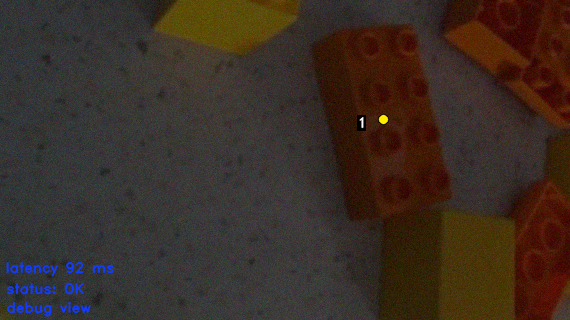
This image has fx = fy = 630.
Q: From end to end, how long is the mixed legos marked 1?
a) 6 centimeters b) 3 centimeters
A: a
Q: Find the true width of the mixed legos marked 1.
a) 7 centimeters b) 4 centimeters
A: b
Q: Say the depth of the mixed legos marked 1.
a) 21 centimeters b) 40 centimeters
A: a
